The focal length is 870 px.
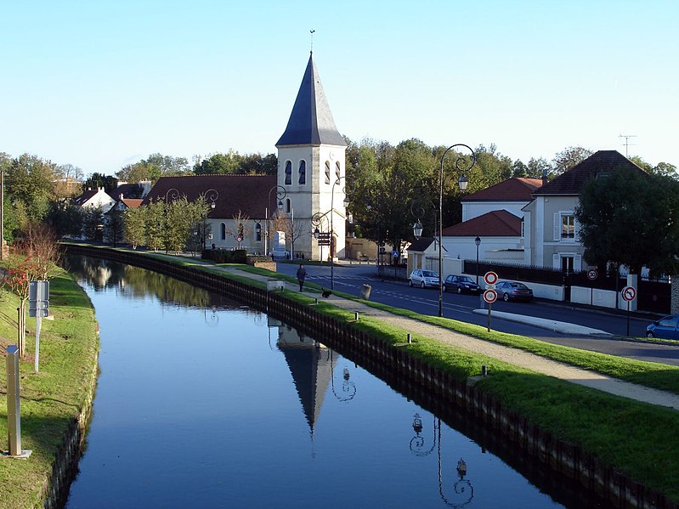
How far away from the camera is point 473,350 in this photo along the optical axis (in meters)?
27.3

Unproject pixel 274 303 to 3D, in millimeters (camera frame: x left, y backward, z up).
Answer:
(3884, -51375, -2926)

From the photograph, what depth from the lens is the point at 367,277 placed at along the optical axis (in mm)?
71562

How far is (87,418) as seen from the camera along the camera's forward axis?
22641 millimetres

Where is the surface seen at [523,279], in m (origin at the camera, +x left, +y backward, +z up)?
(-11.57, -54.56, -1.55)

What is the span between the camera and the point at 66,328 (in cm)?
3216

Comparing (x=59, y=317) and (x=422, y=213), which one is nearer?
(x=59, y=317)

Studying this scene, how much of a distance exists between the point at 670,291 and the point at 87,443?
31051 mm

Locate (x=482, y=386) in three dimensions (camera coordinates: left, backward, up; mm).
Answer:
(-3711, -22500, -3424)

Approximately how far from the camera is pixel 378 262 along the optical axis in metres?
74.9

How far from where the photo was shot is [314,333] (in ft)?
134

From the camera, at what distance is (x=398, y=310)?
132ft

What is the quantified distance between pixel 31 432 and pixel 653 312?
3405cm

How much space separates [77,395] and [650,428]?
13.1 m

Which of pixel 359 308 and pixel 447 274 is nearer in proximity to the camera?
pixel 359 308

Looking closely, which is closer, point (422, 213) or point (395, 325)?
point (395, 325)

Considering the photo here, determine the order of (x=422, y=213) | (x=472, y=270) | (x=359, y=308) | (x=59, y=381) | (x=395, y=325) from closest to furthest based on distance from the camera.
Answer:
(x=59, y=381), (x=395, y=325), (x=359, y=308), (x=472, y=270), (x=422, y=213)

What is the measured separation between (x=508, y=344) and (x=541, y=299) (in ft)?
79.1

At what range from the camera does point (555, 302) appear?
49688mm

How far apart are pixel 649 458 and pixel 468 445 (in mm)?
6201

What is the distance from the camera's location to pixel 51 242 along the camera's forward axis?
63.1 meters

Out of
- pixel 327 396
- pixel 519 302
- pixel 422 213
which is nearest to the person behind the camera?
pixel 327 396

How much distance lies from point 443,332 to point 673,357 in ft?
26.9
